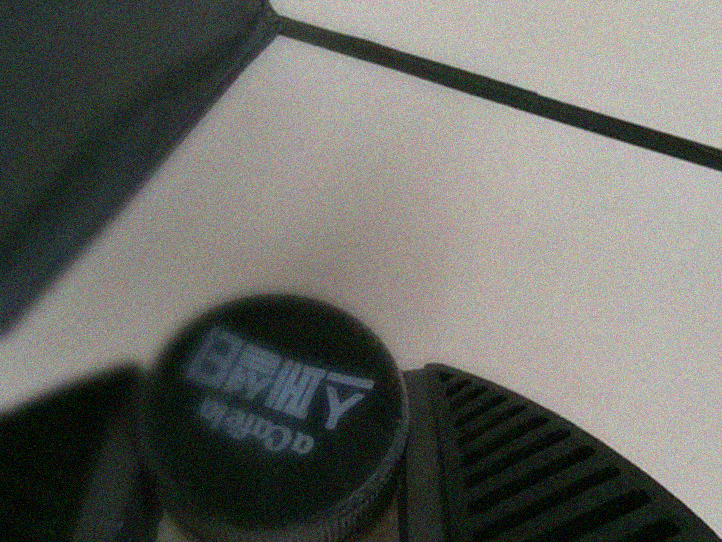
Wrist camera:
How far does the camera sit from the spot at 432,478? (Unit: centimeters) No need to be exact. Roughly 9 cm
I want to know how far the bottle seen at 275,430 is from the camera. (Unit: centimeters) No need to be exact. Roughly 10 cm
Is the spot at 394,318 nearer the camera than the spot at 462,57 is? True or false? True
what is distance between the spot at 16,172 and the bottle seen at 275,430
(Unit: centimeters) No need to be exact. Roughly 23 cm
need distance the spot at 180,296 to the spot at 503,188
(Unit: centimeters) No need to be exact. Roughly 17 cm
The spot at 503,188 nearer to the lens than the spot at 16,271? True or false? False
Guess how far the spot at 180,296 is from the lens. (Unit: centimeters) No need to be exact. Roughly 31 cm
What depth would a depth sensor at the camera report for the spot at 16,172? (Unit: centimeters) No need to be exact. Roughly 28 cm
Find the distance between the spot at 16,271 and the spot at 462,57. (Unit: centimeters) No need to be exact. Roughly 28 cm
